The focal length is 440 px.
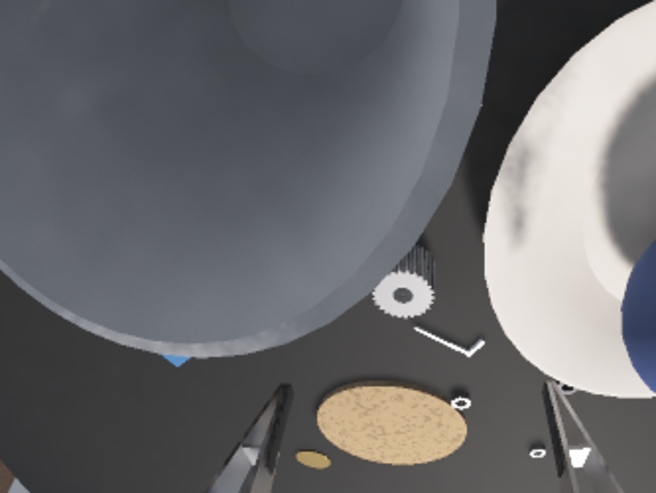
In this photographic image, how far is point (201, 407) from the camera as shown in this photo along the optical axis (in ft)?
0.942

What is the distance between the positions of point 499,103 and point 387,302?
0.278 feet

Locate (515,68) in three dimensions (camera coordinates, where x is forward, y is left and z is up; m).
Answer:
(0.125, -0.058, 0.058)

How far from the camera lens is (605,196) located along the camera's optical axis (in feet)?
0.449

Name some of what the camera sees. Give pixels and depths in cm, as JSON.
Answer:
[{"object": "hex key", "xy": [450, 342], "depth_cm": 19.8}, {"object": "coaster", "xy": [393, 422], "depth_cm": 24.3}, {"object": "gear", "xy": [410, 277], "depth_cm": 15.9}, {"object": "nut", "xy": [461, 399], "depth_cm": 21.7}, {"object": "cup", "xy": [196, 101], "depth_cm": 11.2}]

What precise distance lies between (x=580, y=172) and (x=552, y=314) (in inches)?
2.38

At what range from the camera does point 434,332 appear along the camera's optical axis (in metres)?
0.198

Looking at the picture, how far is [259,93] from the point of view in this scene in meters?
0.126

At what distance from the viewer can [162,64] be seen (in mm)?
108

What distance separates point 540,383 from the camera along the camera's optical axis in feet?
0.675

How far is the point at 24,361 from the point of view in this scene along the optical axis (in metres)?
0.332

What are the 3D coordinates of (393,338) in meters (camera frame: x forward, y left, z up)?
(0.207, -0.030, -0.044)

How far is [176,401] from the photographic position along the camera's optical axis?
0.956 ft
